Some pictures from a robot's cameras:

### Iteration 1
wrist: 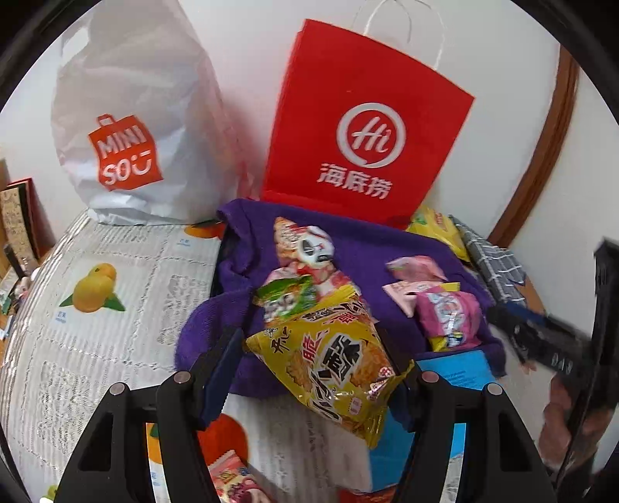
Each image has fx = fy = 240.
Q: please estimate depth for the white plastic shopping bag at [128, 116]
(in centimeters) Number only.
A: 13.9
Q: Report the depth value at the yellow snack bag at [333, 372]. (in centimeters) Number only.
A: 8.2
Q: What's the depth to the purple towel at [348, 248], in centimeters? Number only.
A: 31.9

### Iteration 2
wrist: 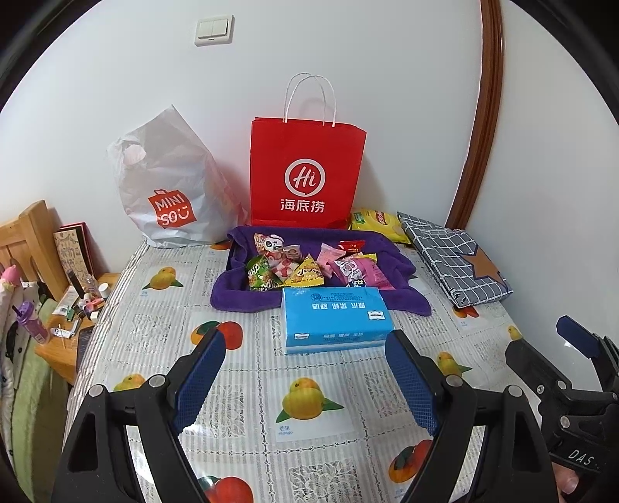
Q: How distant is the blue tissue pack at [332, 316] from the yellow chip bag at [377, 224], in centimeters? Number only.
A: 35.9
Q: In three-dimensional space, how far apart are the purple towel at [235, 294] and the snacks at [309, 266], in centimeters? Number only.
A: 12.7
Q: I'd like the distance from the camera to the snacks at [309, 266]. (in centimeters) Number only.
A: 39.0
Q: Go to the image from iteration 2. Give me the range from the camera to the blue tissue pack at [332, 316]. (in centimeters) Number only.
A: 31.6
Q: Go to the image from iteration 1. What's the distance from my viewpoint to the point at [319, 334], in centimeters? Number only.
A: 9.2
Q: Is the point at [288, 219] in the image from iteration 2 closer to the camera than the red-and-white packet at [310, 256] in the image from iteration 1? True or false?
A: false
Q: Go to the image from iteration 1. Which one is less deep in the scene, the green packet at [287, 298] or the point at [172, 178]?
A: green packet at [287, 298]
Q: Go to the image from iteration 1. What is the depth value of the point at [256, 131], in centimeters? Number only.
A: 32.3
